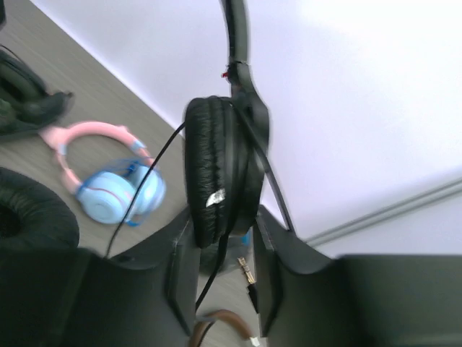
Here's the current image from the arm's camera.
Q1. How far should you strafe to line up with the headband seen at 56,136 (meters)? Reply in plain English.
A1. Best guess: 0.296 m to the left.

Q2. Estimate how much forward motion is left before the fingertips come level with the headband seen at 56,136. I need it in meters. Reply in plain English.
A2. 0.268 m in the pointing direction.

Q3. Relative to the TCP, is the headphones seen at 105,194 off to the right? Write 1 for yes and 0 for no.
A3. 0

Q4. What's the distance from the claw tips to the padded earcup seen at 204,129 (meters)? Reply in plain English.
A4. 0.057 m in a straight line.

